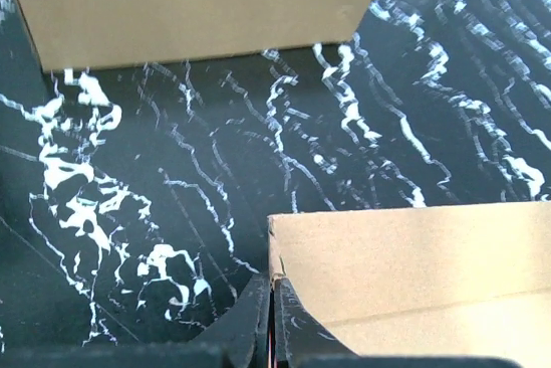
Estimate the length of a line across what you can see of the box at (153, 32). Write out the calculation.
Physical size ≈ 25.6 cm
Edges: (28, 32), (353, 32)
Size in the image = 353 - 28 = 325 px
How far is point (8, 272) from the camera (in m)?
0.206
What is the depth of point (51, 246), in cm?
21.7
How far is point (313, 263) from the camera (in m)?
0.192
